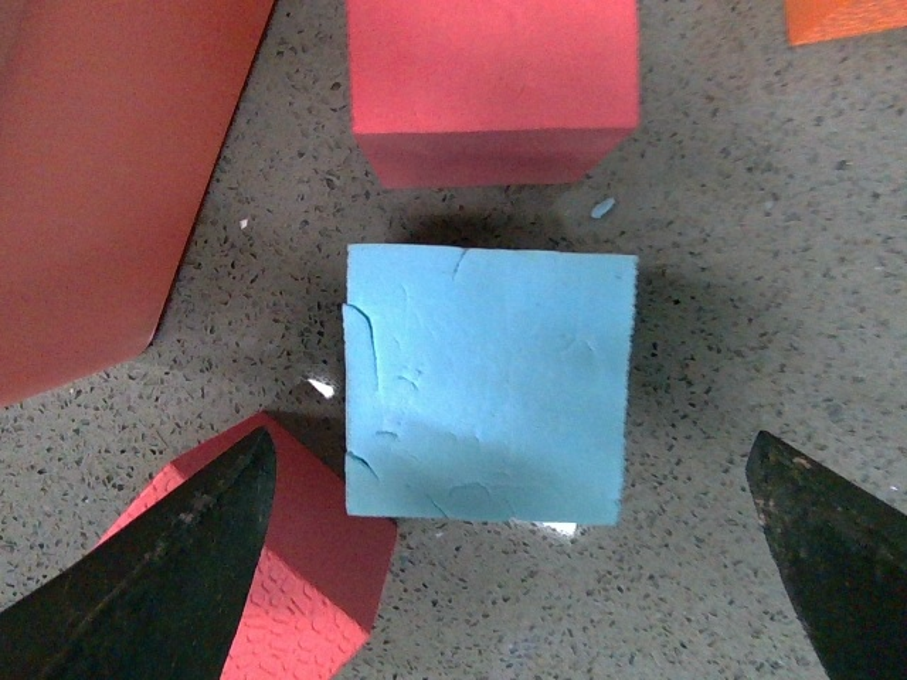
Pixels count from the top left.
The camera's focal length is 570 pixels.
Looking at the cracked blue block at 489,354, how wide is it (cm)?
Somewhere near 5.8 cm.

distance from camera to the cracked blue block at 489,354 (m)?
The depth is 0.117 m.

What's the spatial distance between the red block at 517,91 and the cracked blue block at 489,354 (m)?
Looks like 0.053 m.

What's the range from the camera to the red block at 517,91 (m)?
Depth: 0.113 m.

